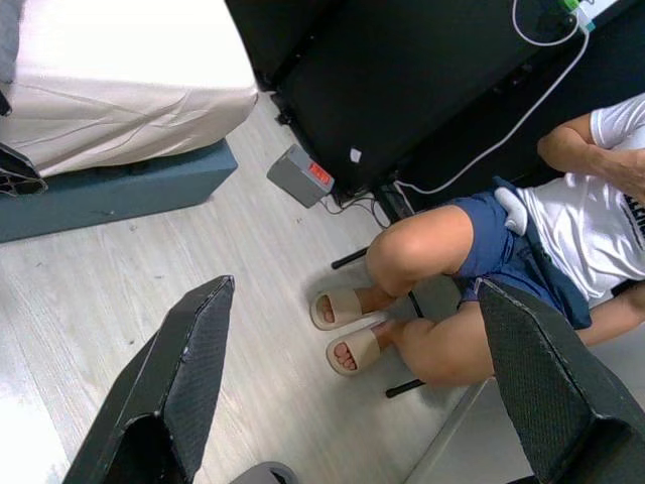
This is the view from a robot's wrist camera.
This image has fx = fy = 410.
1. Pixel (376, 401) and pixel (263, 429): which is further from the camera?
pixel (376, 401)
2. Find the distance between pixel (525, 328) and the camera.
approx. 3.4 in
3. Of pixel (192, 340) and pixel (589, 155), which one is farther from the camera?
pixel (589, 155)
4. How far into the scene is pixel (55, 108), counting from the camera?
approx. 19.6 in
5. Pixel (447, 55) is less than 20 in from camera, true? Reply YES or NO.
NO
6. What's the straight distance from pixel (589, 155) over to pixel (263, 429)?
approx. 36.0 in
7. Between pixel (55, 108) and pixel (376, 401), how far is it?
approx. 39.3 in
